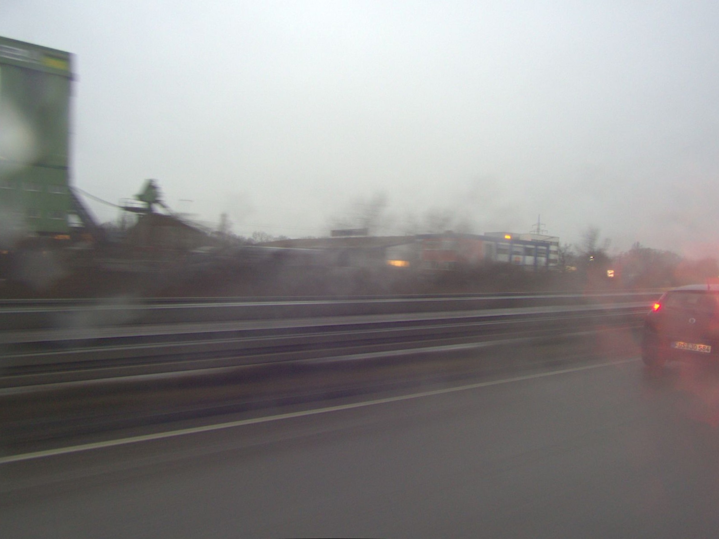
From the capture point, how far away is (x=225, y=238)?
2575cm

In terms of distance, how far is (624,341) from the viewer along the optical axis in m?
5.50

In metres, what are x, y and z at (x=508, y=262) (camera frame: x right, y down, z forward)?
(12.35, -0.51, 37.54)

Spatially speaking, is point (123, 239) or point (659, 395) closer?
point (659, 395)

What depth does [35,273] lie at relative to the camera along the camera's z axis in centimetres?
1606

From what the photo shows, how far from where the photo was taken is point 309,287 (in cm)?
2191

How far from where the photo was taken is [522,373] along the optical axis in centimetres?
706

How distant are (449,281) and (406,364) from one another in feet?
84.5

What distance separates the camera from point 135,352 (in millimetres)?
4845

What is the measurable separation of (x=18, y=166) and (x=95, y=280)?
147ft

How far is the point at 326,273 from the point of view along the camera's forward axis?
23.3 meters

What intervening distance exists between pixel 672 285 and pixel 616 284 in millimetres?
679

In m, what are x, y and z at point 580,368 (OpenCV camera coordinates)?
(3.38, 1.48, 7.00)

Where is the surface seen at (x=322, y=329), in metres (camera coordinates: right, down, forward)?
(-0.59, 0.92, 7.02)

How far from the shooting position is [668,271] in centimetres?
652

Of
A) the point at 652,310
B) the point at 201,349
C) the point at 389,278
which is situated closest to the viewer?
the point at 201,349

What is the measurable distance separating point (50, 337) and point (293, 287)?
17921 millimetres

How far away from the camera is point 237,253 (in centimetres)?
2551

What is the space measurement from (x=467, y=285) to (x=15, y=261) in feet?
79.9

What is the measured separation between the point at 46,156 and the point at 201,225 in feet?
129

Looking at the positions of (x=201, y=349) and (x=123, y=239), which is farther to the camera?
(x=123, y=239)

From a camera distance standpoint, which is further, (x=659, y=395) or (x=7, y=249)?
(x=7, y=249)

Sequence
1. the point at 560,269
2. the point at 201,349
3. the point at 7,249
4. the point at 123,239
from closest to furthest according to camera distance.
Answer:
1. the point at 201,349
2. the point at 7,249
3. the point at 123,239
4. the point at 560,269
